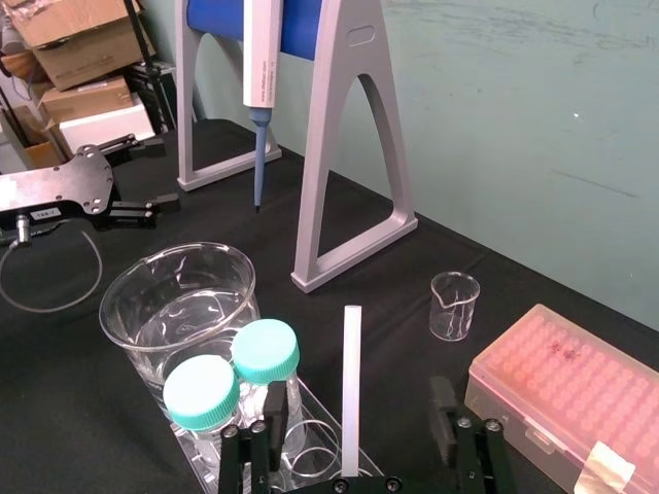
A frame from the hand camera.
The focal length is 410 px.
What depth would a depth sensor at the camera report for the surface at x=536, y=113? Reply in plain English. Approximately 60.0 cm.
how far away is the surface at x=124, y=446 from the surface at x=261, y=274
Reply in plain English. I get 20.0 cm.
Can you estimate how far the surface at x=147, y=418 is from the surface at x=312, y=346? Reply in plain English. About 14.3 cm, straight-line.
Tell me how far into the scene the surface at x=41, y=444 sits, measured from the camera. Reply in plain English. It's roughly 30.4 cm from the lens.
